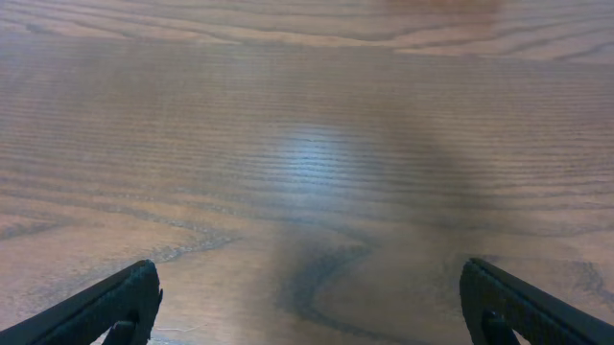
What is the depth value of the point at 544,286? 17.9 cm
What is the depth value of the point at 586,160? 22.2 cm
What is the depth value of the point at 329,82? 25.9 cm
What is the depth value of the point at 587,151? 22.5 cm
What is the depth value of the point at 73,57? 27.4 cm
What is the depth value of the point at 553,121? 24.0 cm
